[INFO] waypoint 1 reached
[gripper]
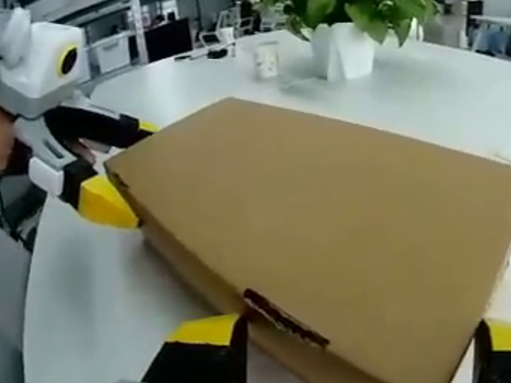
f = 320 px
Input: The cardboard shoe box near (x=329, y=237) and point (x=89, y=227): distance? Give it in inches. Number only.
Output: 13.0
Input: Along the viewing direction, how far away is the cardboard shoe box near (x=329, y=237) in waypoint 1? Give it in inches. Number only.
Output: 5.1
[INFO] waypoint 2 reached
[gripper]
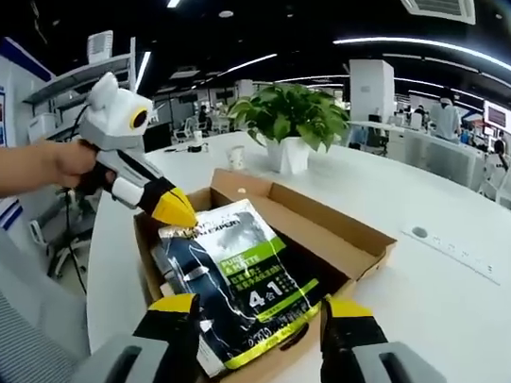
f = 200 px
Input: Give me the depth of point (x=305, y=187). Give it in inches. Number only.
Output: 21.9
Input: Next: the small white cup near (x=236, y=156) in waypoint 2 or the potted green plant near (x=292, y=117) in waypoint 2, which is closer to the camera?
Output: potted green plant
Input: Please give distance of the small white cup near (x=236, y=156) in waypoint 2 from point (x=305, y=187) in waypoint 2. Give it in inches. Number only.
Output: 11.2
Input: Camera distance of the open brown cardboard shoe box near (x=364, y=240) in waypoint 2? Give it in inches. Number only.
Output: 11.1
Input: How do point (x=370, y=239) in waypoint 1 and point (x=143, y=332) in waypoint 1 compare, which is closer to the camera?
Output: point (x=370, y=239) in waypoint 1
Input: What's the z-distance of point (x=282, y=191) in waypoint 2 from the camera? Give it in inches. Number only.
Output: 16.9
